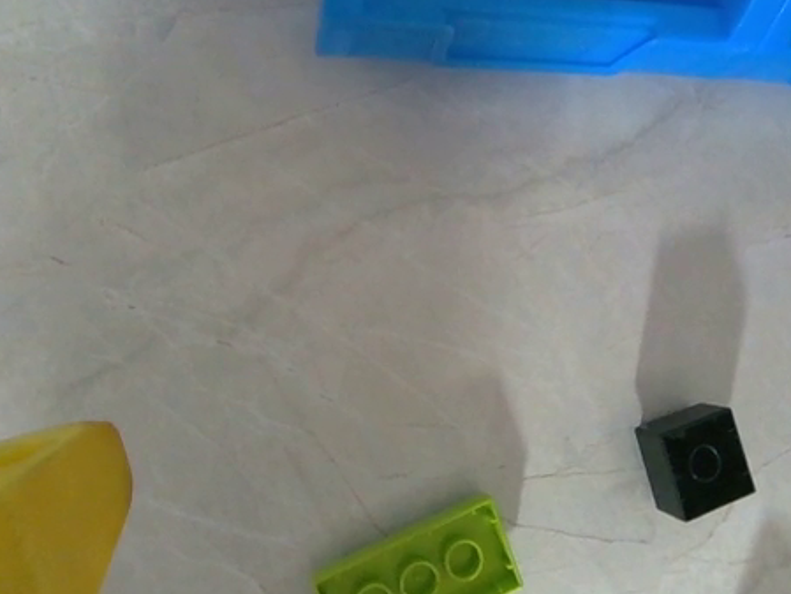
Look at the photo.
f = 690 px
If the items were listed from top to bottom as they appear in the image, would the lime brick near (420, 584) come before the black cube near (694, 460)? -> no
Moving your eyes upward from the bottom of the picture, which do you hit first: the lime brick near (420, 584) or the black cube near (694, 460)? -> the lime brick
Putting the black cube near (694, 460) and the lime brick near (420, 584) in a lunchbox without changing their sideways order in the image, on which side does the lime brick near (420, 584) end up: left or right? -> left
Tapping the black cube near (694, 460) on its right side as the camera sees it: will that move the black cube near (694, 460) away from the lime brick near (420, 584)? -> no
